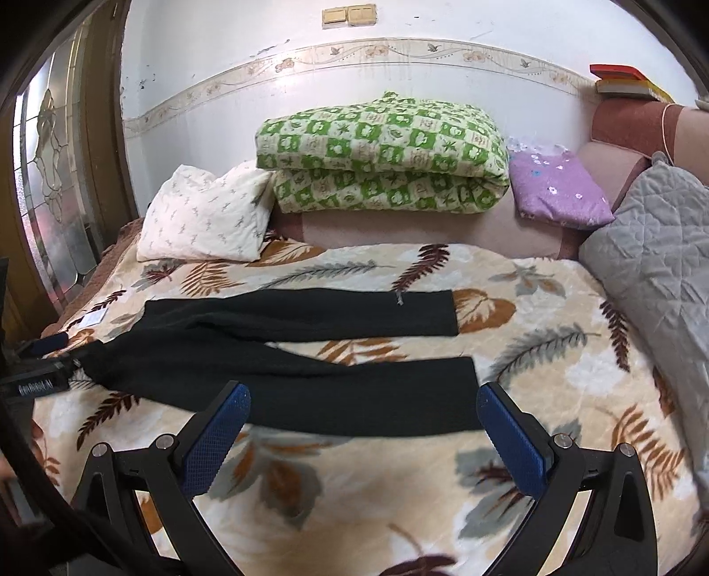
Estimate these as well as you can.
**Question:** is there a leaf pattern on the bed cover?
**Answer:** yes, there is

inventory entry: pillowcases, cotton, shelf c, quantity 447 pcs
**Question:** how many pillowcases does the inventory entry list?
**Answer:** 447 pcs

**Question:** pixel (492, 269) or pixel (363, 421) nearer to camera
**Answer:** pixel (363, 421)

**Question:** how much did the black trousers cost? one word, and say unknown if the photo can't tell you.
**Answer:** unknown

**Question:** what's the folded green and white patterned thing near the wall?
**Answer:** it looks like a folded quilt or blanket.

